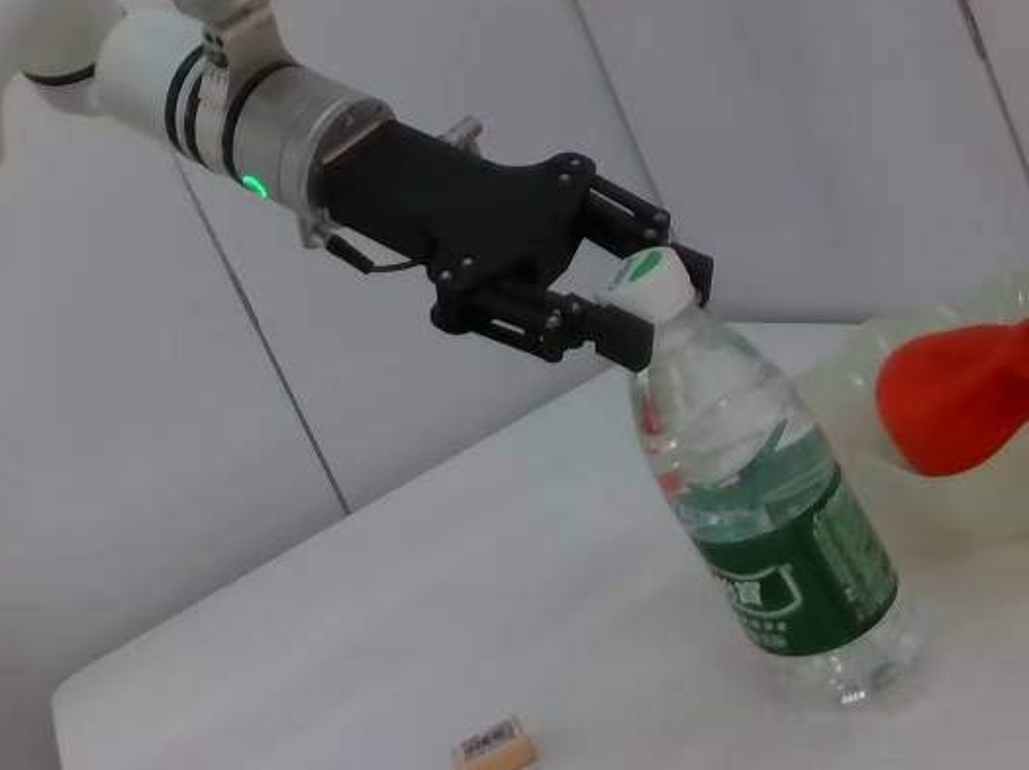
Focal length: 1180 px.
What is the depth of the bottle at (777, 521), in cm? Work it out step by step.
Real size ≈ 18.5 cm
Opposite edges: (625, 267), (880, 693)
Apparent size = sqrt((880 - 625)^2 + (693 - 267)^2) = 496 px
Distance = focal length * real size / apparent size = 1180 * 18.5 / 496 = 44.0 cm
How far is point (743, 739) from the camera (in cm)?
45.0
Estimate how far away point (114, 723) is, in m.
0.734
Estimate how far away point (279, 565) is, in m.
0.887
